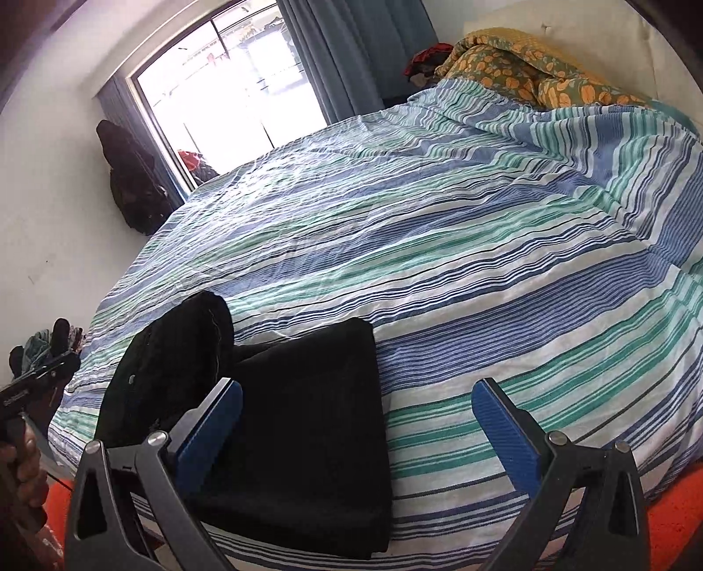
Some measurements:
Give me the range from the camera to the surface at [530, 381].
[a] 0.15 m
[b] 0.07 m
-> [a]
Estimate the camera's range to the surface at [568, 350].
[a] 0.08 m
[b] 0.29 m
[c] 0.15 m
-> [c]
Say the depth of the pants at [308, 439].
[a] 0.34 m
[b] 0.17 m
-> [b]
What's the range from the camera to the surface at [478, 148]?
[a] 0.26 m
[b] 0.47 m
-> [b]
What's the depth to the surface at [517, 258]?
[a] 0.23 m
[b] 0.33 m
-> [a]
